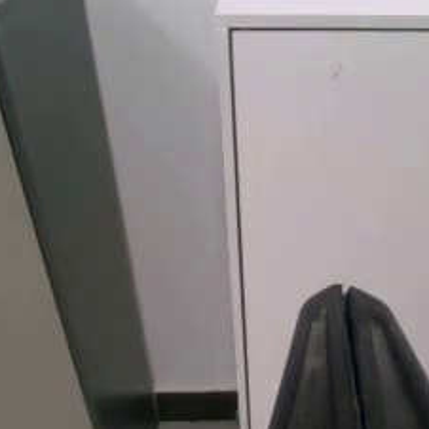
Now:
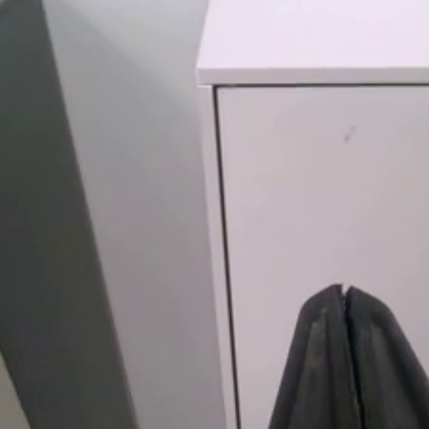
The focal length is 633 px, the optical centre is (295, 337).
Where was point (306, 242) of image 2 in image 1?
[302, 166]
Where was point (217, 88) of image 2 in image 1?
[232, 31]
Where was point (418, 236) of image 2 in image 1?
[395, 163]
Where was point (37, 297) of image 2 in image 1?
[73, 225]
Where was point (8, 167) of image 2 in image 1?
[54, 109]
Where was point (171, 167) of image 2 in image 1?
[188, 123]
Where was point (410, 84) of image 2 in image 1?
[386, 30]
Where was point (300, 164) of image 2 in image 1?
[298, 97]
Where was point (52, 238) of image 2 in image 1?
[85, 177]
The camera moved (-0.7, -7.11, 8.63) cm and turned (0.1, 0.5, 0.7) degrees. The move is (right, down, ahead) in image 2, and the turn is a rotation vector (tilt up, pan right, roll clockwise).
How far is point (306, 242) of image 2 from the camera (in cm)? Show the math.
Same point in image 1: (302, 166)
Lens distortion: small
Corrected for the turn = (302, 166) rotated by (-0.1, -0.5, -0.7) degrees = (294, 167)
Parallax in y = 167 - 242 = -75 px
Pixels from centre = 167 - 337 = -170 px
Depth = (focal length × move down - pixels from centre × move ahead) / parallax = (633 × (-7.11) - (-170) × 8.63) / (-75) = (-4500.63 - (-1467.1)) / (-75) = -3033.53 / (-75) = 40.4 cm
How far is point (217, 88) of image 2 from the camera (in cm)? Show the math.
Same point in image 1: (232, 31)
Lens distortion: small
Corrected for the turn = (232, 31) rotated by (-0.1, -0.5, -0.7) degrees = (223, 33)
Parallax in y = 33 - 88 = -55 px
Pixels from centre = 33 - 337 = -304 px
Depth = (focal length × move down - pixels from centre × move ahead) / parallax = (633 × (-7.11) - (-304) × 8.63) / (-55) = (-4500.63 - (-2623.52)) / (-55) = -1877.11 / (-55) = 34.1 cm
